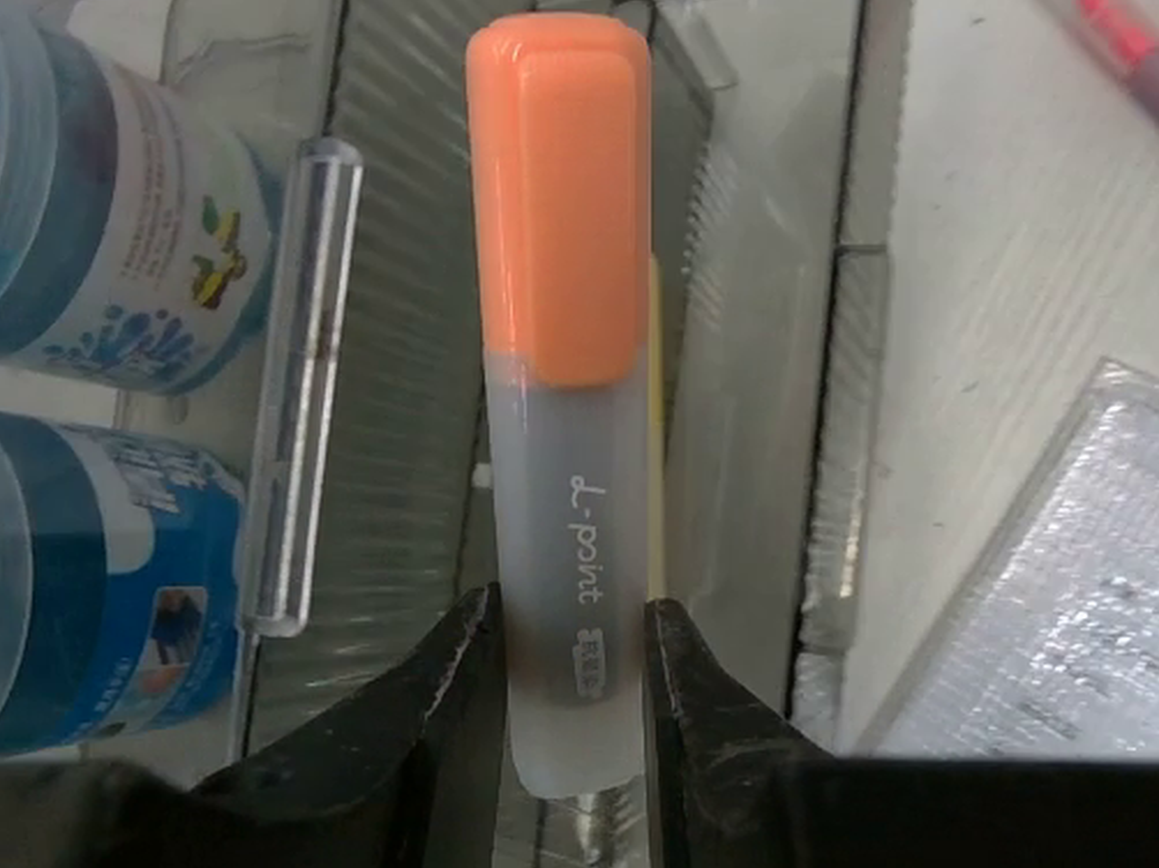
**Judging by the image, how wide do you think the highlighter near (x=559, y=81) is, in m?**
roughly 0.022 m

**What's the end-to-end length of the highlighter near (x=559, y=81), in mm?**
Somewhere around 110 mm.

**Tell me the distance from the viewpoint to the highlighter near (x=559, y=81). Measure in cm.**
10.6 cm.

